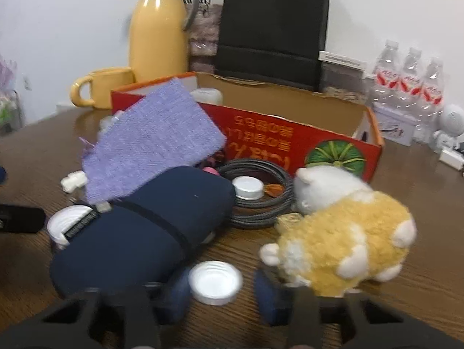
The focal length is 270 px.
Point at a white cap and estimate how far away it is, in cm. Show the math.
Pixel: (215, 282)
Endpoints: (215, 260), (215, 306)
Size in pixels = 306 - 260 = 46 px
Real size: about 2.8 cm
Depth = focal length * real size / size in pixels = 270 * 2.8 / 46 = 16.4 cm
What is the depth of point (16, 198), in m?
0.229
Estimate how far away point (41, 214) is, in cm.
14.9
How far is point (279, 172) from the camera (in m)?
0.260
